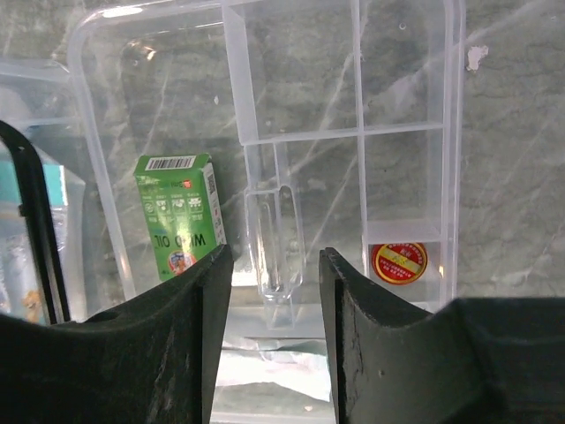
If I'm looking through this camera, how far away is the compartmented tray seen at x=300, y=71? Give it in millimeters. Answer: 156mm
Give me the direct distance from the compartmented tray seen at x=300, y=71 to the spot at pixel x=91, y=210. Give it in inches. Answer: 5.3in
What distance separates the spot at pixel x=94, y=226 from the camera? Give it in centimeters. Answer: 19.4cm
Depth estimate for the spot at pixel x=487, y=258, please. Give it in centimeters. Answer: 16.6cm
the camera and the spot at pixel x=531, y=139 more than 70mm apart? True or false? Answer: True
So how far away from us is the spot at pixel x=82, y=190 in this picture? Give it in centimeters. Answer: 18.8cm
